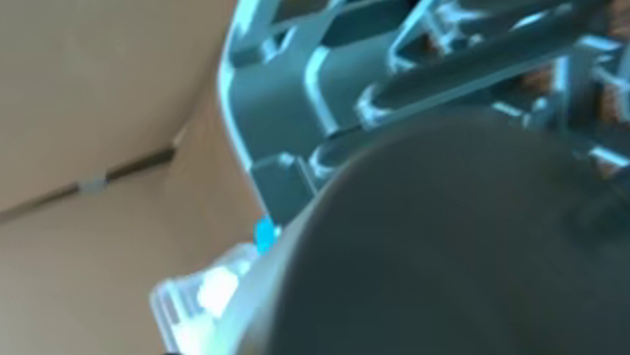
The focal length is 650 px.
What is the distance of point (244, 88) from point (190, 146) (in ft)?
1.923

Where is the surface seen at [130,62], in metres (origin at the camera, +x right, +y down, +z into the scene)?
(-0.158, -0.098, 0.536)

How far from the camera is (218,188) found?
79.4cm

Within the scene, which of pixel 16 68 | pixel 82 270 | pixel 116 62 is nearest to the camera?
pixel 16 68

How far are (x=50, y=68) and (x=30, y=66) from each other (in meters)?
0.022

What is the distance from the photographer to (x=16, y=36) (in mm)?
394

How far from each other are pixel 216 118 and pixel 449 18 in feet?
1.856

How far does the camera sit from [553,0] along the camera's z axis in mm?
152

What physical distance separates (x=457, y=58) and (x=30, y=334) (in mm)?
1101

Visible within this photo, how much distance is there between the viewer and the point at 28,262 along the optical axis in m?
1.125

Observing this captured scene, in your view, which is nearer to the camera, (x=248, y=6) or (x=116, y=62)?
(x=248, y=6)

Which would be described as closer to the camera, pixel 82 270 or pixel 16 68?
pixel 16 68

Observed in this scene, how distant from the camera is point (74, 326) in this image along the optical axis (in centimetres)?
113.0

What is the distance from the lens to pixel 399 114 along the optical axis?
192mm

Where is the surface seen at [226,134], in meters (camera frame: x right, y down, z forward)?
(-0.095, -0.046, 0.680)

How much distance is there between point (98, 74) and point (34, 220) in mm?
720

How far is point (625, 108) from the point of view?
0.206m

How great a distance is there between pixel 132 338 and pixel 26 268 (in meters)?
0.228

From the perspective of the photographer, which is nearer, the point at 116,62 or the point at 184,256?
the point at 116,62

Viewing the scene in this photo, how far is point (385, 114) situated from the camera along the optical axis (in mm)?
188

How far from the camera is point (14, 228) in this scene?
44.46 inches

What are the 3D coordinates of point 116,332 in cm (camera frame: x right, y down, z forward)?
(-36.1, 28.0, 115.0)

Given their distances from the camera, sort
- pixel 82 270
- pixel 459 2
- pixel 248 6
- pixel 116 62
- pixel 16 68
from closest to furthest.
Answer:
pixel 459 2, pixel 248 6, pixel 16 68, pixel 116 62, pixel 82 270
